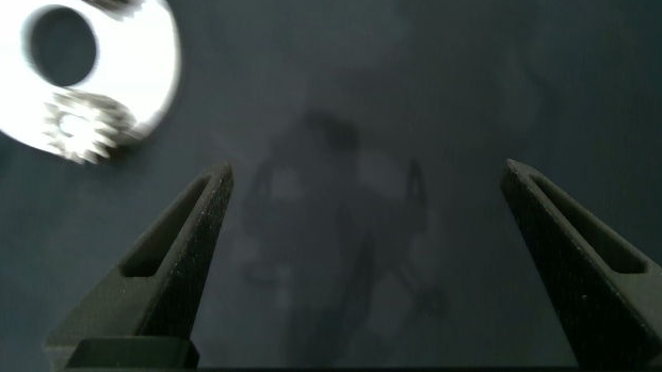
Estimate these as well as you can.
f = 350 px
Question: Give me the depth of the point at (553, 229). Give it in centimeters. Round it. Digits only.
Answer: 9

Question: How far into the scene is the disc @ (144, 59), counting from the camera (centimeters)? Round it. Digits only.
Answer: 23

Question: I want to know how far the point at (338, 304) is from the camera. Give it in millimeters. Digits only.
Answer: 266

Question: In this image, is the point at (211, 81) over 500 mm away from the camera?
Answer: No.

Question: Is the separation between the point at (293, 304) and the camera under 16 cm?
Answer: No.

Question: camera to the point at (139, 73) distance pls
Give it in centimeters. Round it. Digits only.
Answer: 23

